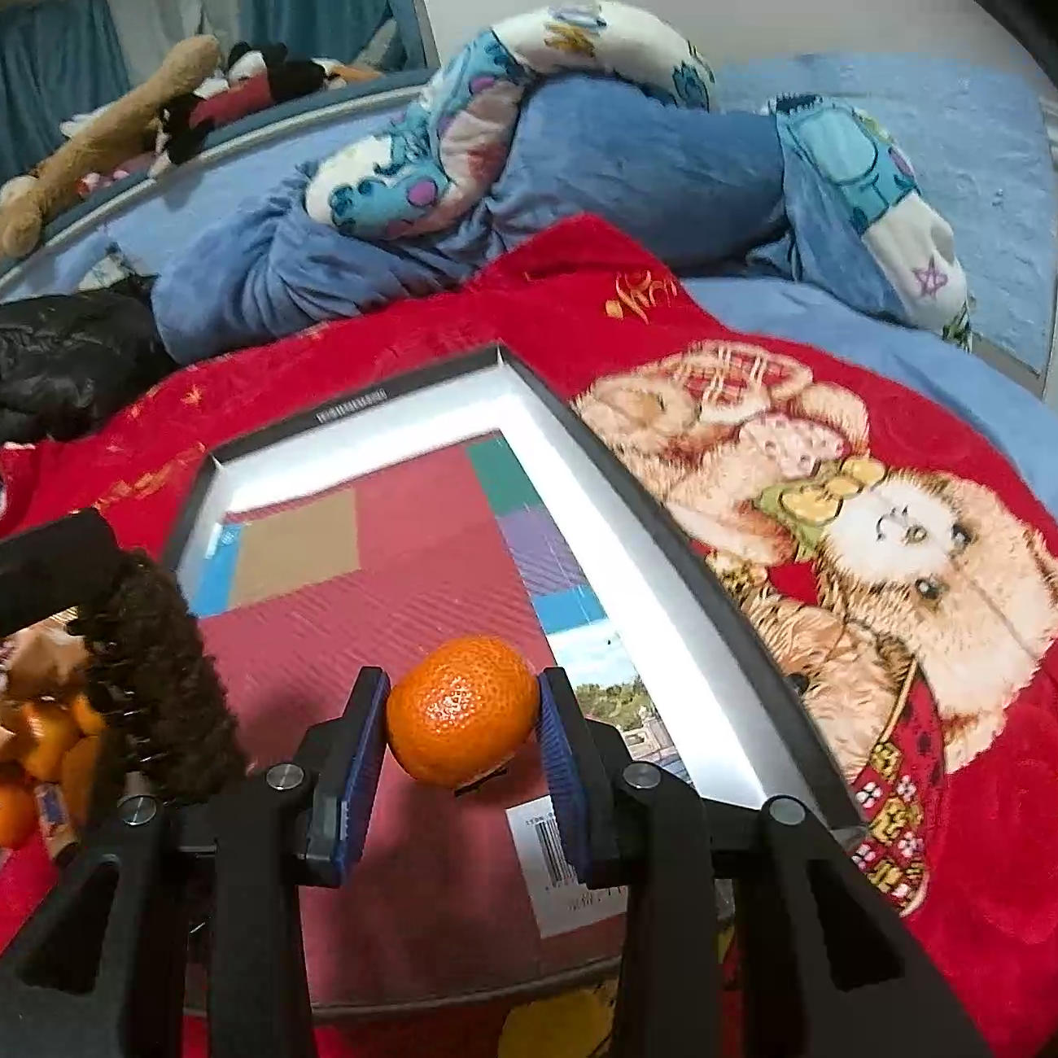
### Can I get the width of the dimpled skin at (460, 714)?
roughly 1.4 inches

